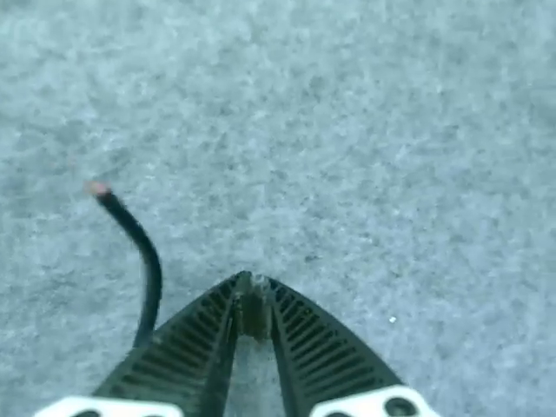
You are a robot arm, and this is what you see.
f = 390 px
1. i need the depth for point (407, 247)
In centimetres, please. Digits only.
12.9
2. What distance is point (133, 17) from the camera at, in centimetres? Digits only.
12.2
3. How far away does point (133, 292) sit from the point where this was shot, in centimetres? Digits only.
11.9
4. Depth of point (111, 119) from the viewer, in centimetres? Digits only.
12.0
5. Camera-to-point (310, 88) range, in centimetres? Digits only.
12.7
